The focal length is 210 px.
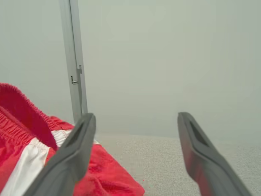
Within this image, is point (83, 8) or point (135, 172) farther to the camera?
point (83, 8)

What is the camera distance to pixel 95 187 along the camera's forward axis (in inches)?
8.63

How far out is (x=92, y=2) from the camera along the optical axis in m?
0.717

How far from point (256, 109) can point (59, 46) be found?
0.742m

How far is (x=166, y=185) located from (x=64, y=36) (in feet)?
2.103

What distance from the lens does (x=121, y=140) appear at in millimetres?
492

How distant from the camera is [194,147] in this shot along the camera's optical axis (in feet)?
0.271

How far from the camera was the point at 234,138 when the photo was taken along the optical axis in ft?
2.484

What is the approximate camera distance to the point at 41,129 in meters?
0.242

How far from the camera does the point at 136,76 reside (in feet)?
2.499

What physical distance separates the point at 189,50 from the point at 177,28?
0.084 metres

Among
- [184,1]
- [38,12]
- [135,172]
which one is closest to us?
[135,172]

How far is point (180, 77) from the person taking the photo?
28.96 inches

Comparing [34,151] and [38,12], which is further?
[38,12]

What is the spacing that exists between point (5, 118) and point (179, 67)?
60.0 centimetres

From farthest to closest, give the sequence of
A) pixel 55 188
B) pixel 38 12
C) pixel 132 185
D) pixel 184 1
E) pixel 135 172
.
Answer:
pixel 38 12, pixel 184 1, pixel 135 172, pixel 132 185, pixel 55 188

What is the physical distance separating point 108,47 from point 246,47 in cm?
45.7

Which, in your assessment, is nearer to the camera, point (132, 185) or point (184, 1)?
point (132, 185)

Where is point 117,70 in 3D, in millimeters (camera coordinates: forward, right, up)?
(769, -46, 100)

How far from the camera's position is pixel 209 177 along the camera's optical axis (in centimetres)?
7.1

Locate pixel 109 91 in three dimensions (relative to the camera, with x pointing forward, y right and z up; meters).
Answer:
(0.799, -0.081, 0.025)

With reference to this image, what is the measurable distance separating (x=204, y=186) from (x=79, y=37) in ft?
2.491

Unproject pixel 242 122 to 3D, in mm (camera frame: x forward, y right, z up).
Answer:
(740, 399, -88)
